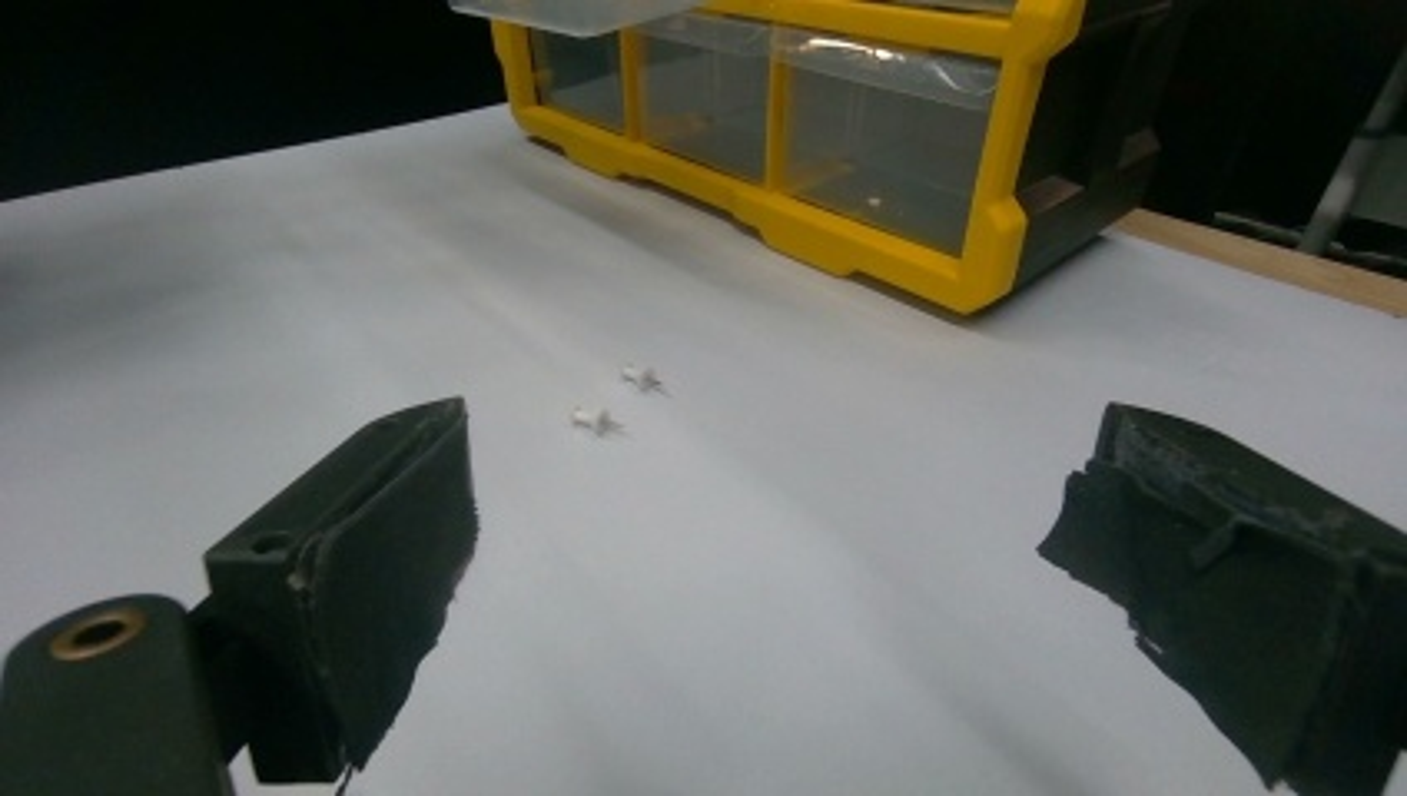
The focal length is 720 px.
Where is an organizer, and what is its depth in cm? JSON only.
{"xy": [917, 137], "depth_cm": 30.3}
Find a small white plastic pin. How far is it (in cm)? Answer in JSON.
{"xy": [638, 373], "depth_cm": 29.1}
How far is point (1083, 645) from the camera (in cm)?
18.8
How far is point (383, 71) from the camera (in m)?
0.805
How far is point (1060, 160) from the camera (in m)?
0.303
